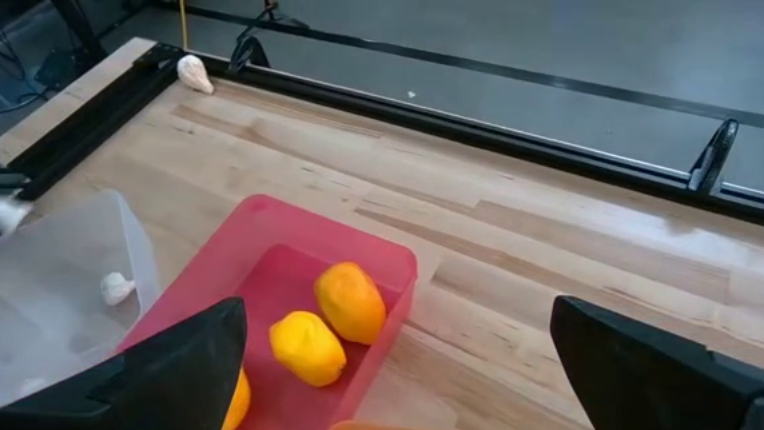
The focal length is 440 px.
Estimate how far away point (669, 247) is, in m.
0.40
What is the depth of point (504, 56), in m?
2.10
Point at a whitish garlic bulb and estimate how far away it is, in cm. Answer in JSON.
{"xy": [191, 67], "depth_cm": 63.5}
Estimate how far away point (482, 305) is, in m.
0.39
